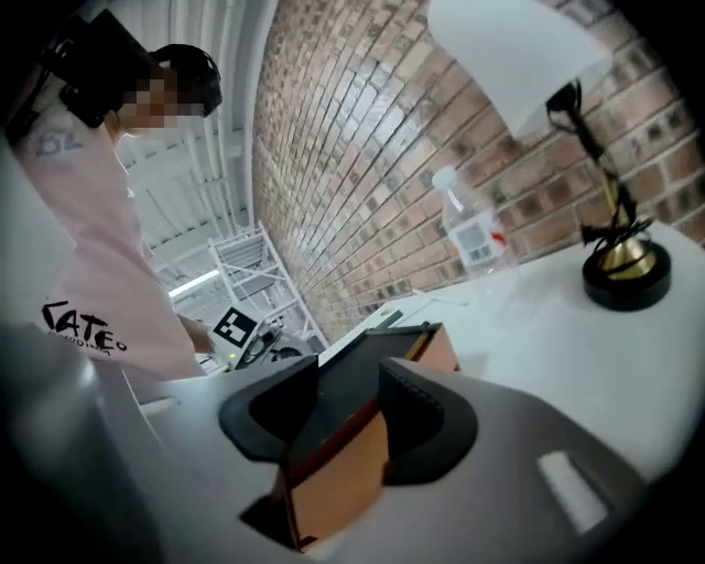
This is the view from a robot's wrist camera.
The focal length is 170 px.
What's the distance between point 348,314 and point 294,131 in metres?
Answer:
about 0.982 meters
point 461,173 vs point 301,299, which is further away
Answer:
point 301,299
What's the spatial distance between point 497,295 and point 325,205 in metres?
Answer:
about 0.663 meters
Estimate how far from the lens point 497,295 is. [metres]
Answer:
about 0.249 meters
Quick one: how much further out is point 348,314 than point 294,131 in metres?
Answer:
about 0.372 meters
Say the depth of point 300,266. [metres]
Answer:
about 1.232 meters
